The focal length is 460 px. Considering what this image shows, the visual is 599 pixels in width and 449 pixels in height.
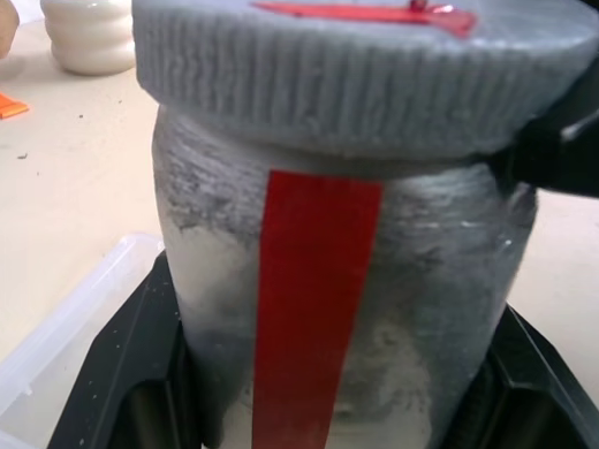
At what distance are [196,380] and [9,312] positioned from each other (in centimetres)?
20.9

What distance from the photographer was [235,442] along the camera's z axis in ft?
0.22

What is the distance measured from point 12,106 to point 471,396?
47.6 centimetres

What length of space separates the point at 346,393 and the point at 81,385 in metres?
0.03

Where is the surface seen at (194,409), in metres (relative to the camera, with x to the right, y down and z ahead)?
(-0.016, 0.027, 0.067)

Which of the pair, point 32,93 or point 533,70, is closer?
point 533,70

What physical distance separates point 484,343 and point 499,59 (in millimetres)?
36

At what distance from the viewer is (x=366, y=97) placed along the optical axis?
49 millimetres

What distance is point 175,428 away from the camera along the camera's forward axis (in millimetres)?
61

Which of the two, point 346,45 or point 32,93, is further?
point 32,93

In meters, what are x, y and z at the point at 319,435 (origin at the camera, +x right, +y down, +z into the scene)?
(0.003, 0.028, 0.061)

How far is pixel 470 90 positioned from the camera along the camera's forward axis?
0.05 meters

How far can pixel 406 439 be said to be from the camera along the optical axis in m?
0.06

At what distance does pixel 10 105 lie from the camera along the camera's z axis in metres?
0.41

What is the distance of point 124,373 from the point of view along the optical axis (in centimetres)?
5.8

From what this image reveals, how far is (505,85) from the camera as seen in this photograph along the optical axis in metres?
0.05

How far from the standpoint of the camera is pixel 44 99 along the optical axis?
43.5 cm

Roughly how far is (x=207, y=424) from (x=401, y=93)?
0.05 meters

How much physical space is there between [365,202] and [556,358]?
0.04 meters

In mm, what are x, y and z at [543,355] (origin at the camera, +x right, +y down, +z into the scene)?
(34, 18, 65)
